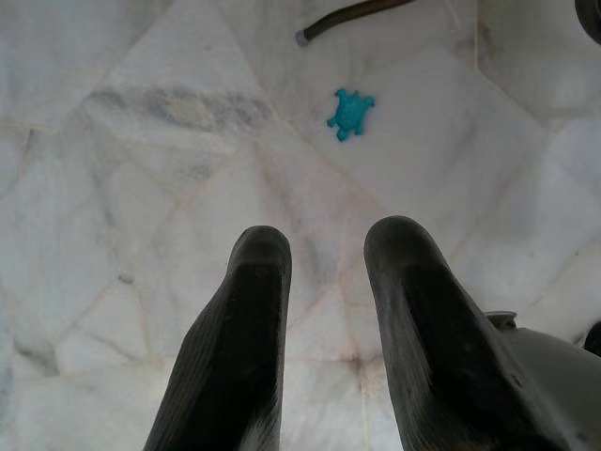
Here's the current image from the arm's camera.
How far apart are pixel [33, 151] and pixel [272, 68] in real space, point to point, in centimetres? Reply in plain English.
roughly 53.4 cm
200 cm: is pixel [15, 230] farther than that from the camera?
No
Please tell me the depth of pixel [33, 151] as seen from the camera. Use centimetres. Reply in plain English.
I'd estimate 80.5 cm.
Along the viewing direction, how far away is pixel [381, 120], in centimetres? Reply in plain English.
It's 66.8 cm away.
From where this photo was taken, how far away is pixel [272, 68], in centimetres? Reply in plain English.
I'd estimate 71.2 cm.
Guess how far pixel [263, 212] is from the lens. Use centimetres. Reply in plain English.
Approximately 70.1 cm.
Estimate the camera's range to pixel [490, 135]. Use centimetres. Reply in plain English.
It's about 63.6 cm away.
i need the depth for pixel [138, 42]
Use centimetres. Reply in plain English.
That's 78.4 cm.
